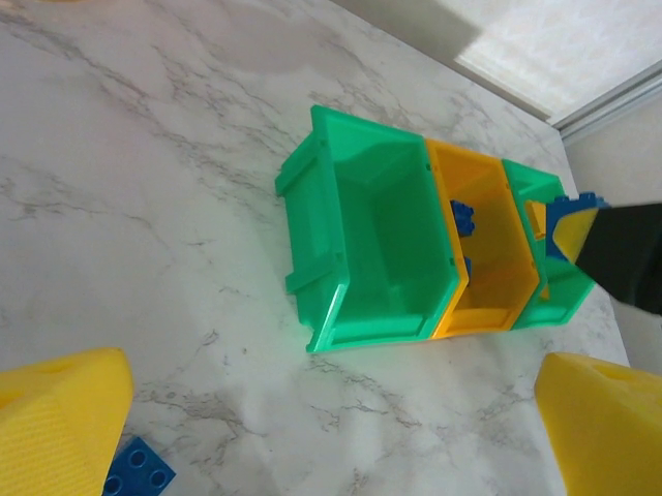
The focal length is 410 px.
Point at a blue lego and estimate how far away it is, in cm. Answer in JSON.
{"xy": [139, 472], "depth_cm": 21.8}
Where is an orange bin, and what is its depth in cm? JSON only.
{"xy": [483, 176], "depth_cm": 44.5}
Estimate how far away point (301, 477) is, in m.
0.286
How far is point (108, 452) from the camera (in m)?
0.088
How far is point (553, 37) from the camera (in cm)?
61.1
